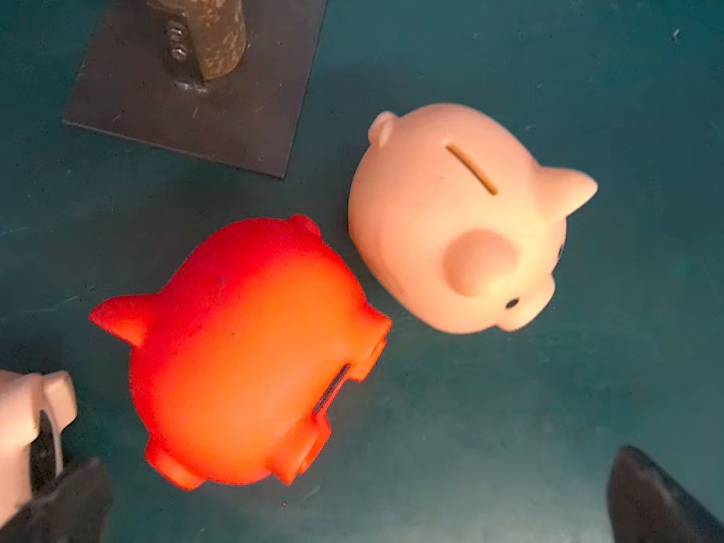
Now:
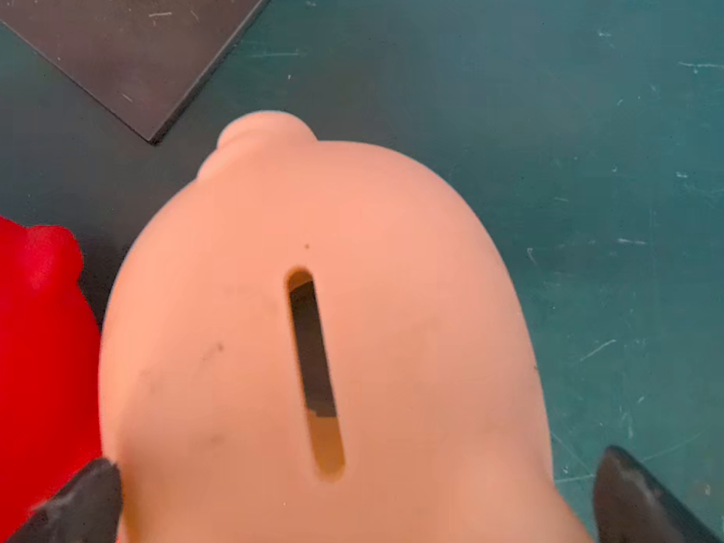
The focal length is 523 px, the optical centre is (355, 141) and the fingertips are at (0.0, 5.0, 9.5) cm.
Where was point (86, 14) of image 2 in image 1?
[216, 126]
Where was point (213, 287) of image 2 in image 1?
[418, 161]
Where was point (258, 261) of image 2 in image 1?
[427, 148]
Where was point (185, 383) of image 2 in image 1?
[434, 196]
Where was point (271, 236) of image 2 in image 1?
[430, 140]
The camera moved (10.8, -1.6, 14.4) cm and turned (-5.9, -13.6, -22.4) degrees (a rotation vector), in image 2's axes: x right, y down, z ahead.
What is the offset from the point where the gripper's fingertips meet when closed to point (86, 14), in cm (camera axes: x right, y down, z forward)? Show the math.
Match in image 1: (216, 126)
Lens distortion: small
Corrected for the turn = (216, 126) rotated by (5.9, 13.6, 22.4) degrees = (366, 47)
Disparity in x = 366 − 86 = 280 px
Pixels from centre = 366 − 355 = 11 px
Depth = (focal length × move right − pixels from centre × move ahead) / disparity = (523 × 10.8 − 11 × 14.4) / 280 = (5648.4 − 158.4) / 280 = 5490 / 280 = 19.6 cm
Right of the camera ≈ -10.1 cm
Down from the camera ≈ -4.5 cm
From the fingertips = (right, down, depth) − fingertips = (-10.1, -4.5, 19.6) − (0.0, 5.0, 9.5) = (-10.1, -9.5, 10.1) cm
Between the fingers? no
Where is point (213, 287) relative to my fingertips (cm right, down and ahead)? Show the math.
Match in image 1: (418, 161)
Lens distortion: small
Corrected for the turn = (418, 161) rotated by (5.9, 13.6, 22.4) degrees = (544, 157)
Disparity in x = 544 − 213 = 331 px
Pixels from centre = 544 − 355 = 189 px
Depth = (focal length × move right − pixels from centre × move ahead) / disparity = (523 × 10.8 − 189 × 14.4) / 331 = (5648.4 − 2721.6) / 331 = 2926.8 / 331 = 8.8 cm
Right of the camera ≈ -2.4 cm
Down from the camera ≈ 2.3 cm
From the fingertips = (right, down, depth) − fingertips = (-2.4, 2.3, 8.8) − (0.0, 5.0, 9.5) = (-2.4, -2.7, -0.7) cm
Between the fingers? no
